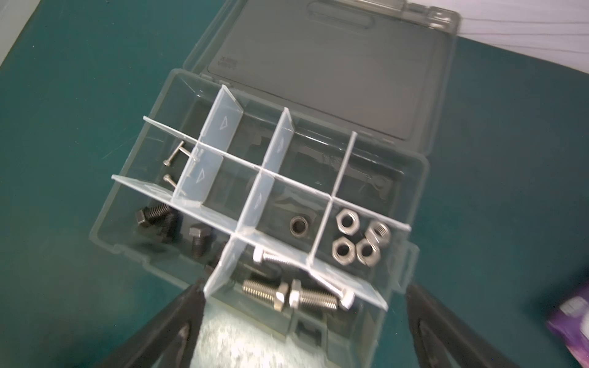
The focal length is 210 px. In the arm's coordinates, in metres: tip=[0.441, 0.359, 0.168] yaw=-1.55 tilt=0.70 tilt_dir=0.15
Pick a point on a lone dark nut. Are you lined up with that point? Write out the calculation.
Lone dark nut: pixel (299, 226)
Going straight down, the gripper lands at: (312, 262)
Offset right in the image ≈ -0.017 m
Offset up in the image ≈ 0.030 m
Image right, in the arm's axes = (cos(yaw), sin(yaw)) = (cos(-1.55), sin(-1.55)) = (0.021, -1.000)
Image up, in the arm's axes = (-sin(yaw), cos(yaw)) = (1.000, 0.021)
Move = offset right · image right + offset up · image up = -0.017 · (0.021, -1.000) + 0.030 · (1.000, 0.021) = (0.030, 0.018) m
Target = tip + move = (0.441, 0.359) + (0.030, 0.018) = (0.471, 0.377) m
Distance to move = √(0.030² + 0.018²) = 0.035 m
Lined up (within 0.02 m)? 0.035 ≥ 0.02, so no
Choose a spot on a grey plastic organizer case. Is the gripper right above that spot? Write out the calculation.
Grey plastic organizer case: pixel (318, 63)
Going straight down, the gripper lands at: (312, 262)
Offset right in the image ≈ 0.008 m
Offset up in the image ≈ 0.229 m
Image right, in the arm's axes = (cos(yaw), sin(yaw)) = (cos(-1.55), sin(-1.55)) = (0.021, -1.000)
Image up, in the arm's axes = (-sin(yaw), cos(yaw)) = (1.000, 0.021)
Move = offset right · image right + offset up · image up = 0.008 · (0.021, -1.000) + 0.229 · (1.000, 0.021) = (0.229, -0.003) m
Target = tip + move = (0.441, 0.359) + (0.229, -0.003) = (0.670, 0.356) m
Distance to move = √(0.229² + (-0.003)²) = 0.229 m
Lined up (within 0.02 m)? 0.229 ≥ 0.02, so no
